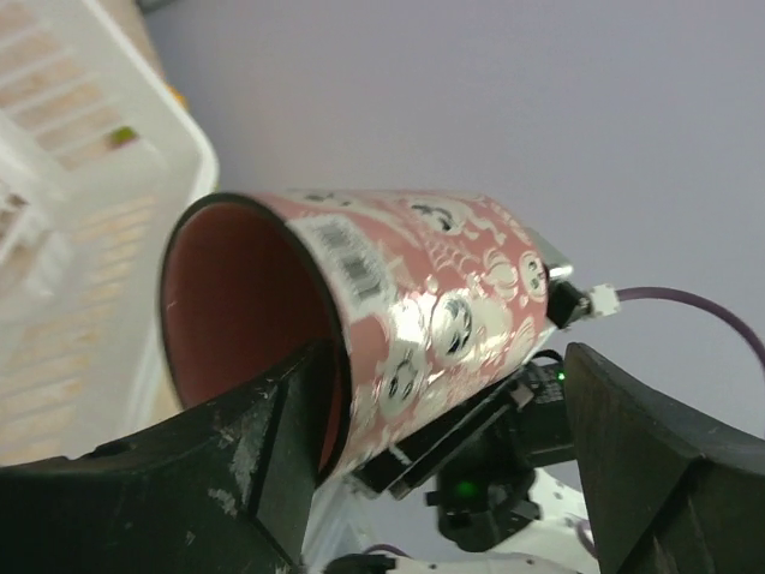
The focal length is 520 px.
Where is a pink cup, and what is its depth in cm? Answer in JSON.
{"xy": [400, 273], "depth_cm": 14.2}
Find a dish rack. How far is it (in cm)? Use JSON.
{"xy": [71, 155], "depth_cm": 43.3}
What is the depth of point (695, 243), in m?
0.724
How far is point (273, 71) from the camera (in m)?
0.742
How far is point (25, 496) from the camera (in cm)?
4.4
